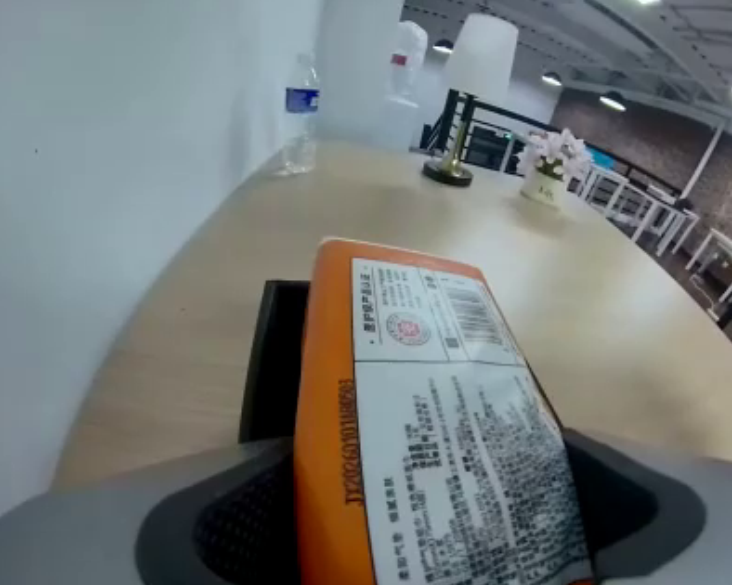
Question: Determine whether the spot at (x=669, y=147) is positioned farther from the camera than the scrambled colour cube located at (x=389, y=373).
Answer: I don't see a scrambled colour cube.

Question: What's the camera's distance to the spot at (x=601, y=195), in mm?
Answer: Estimated at 3342 mm.

